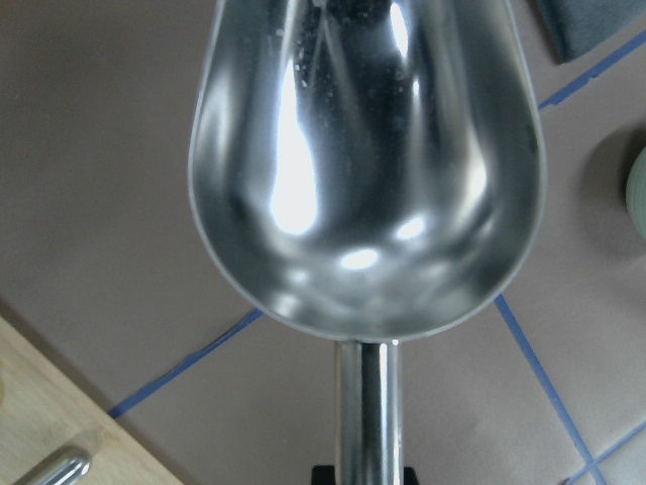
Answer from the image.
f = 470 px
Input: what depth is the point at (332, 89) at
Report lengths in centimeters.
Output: 14.2 centimetres.
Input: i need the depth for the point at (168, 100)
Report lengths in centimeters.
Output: 33.9 centimetres.
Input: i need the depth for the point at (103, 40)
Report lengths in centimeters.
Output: 32.0 centimetres.
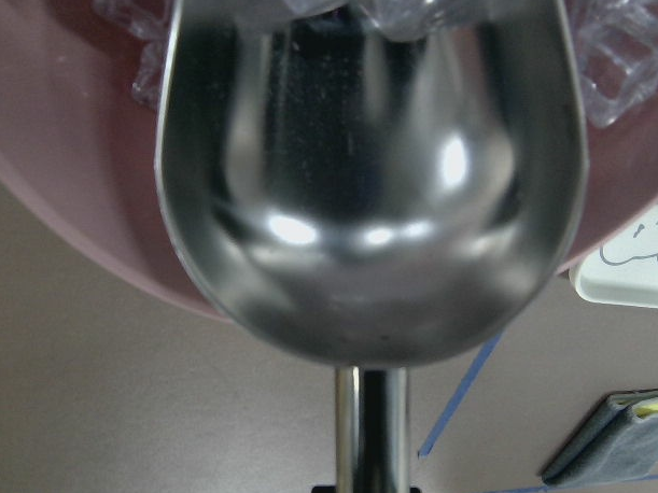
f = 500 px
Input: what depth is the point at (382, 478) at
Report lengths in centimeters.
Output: 10.6 centimetres.
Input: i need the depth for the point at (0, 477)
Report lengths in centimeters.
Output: 28.9 centimetres.
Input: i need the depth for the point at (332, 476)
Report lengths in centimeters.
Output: 38.2 centimetres.
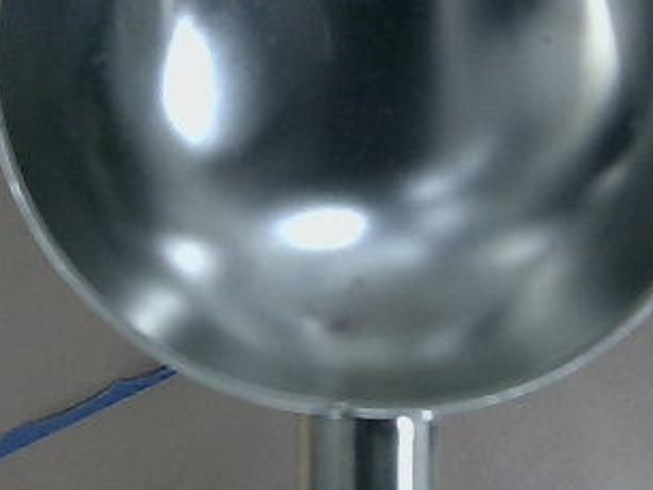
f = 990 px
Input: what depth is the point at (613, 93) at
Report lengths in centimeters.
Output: 14.3 centimetres.
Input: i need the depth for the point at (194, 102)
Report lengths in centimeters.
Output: 13.9 centimetres.
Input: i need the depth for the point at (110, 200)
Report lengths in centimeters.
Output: 14.0 centimetres.
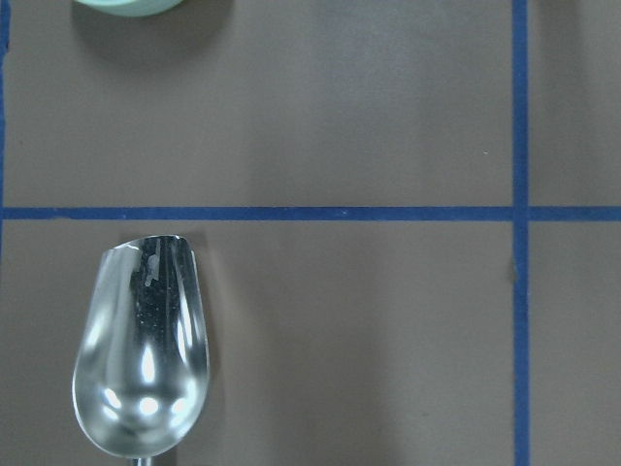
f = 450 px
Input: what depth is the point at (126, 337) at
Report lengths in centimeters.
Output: 30.8 centimetres.
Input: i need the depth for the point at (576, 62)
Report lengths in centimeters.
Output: 29.8 centimetres.
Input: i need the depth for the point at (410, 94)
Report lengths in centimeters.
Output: 31.3 centimetres.
